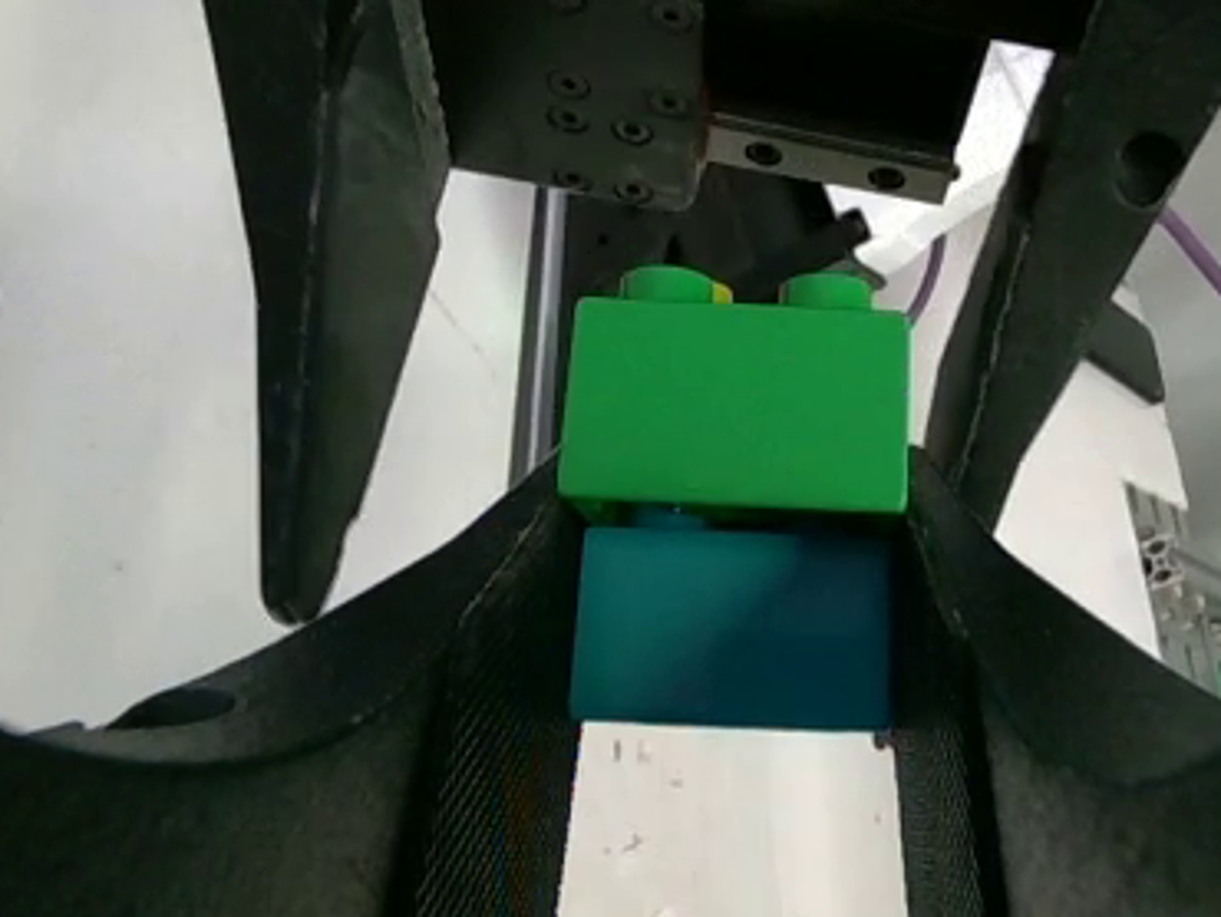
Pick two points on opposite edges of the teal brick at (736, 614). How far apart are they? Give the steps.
Physical size ≈ 1.8 cm
Endpoints: (730, 728), (741, 528)
Size in the image = √((741 - 730)² + (728 - 528)²) = 200 px
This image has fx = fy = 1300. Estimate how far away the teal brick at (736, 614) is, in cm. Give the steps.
Depth = focal length × physical size / size in the image = 1300 × 1.8 / 200 = 11.7 cm
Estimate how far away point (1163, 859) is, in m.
0.047
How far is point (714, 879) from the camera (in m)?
0.500
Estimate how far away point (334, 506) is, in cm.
17.2
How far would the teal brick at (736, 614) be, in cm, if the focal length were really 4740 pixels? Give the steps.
Depth = focal length × physical size / size in the image = 4740 × 1.8 / 200 = 42.7 cm
